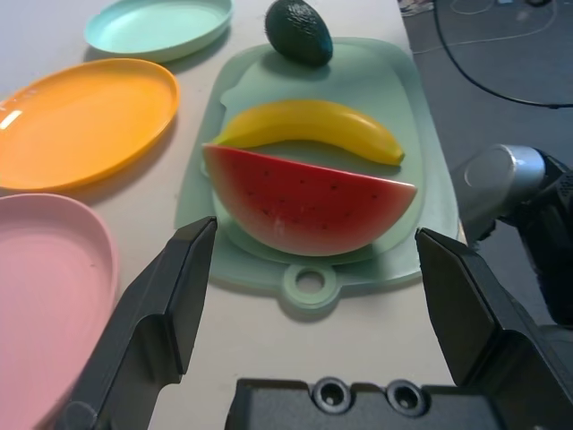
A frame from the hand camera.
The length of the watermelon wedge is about 4.4 inches.
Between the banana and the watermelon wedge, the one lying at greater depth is the banana.
